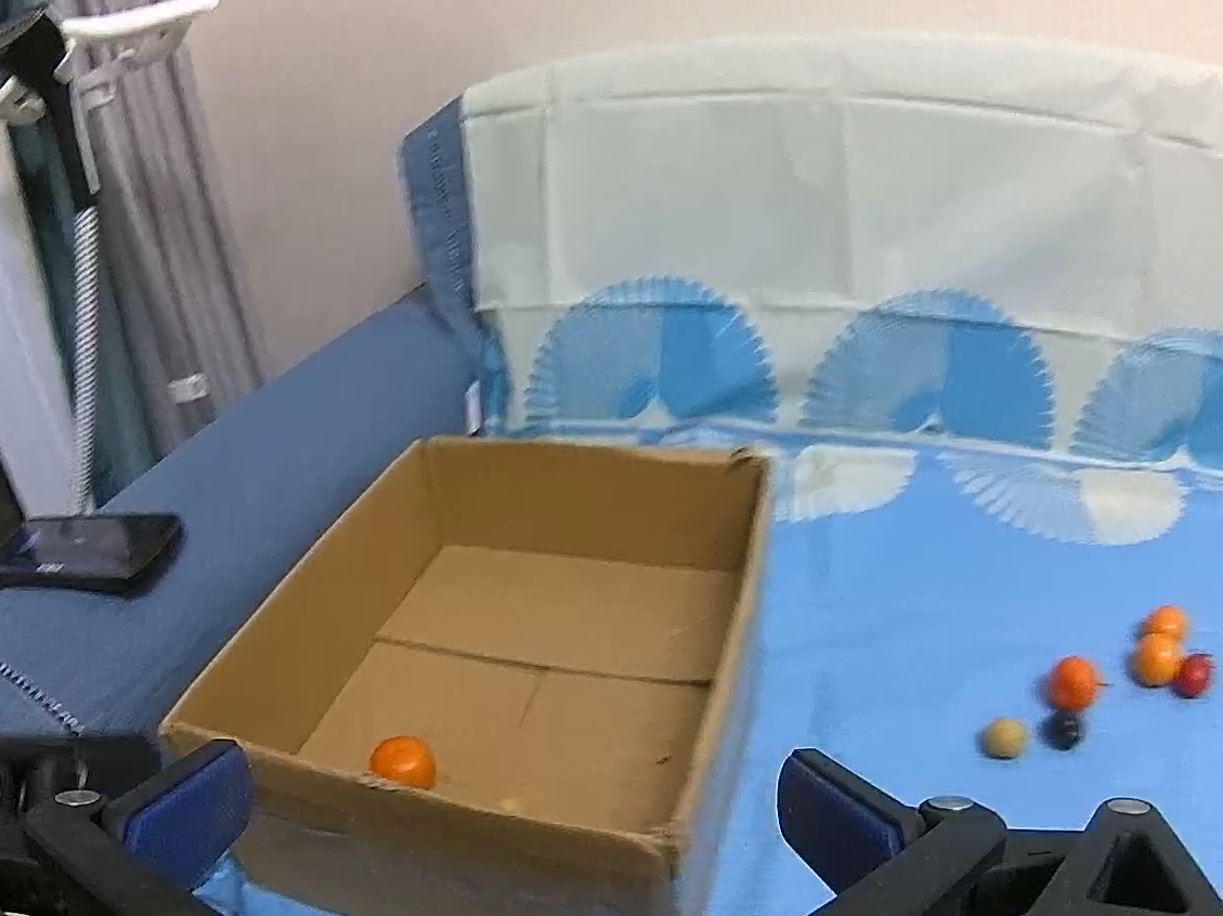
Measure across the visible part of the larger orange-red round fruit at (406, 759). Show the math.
True size ~ 3.9 cm
Opposite edges: (371, 751), (436, 767)
Size in the image = sqrt((436 - 371)**2 + (767 - 751)**2) = 67 px
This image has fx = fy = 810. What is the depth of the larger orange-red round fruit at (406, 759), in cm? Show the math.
Distance from the camera = focal length * true size / size in the image = 810 * 3.9 / 67 = 47.1 cm
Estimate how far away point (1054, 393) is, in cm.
66.9
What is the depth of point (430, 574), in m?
0.66
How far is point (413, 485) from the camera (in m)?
0.64
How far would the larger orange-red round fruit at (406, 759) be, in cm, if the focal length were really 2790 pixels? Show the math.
Distance from the camera = focal length * true size / size in the image = 2790 * 3.9 / 67 = 162.4 cm
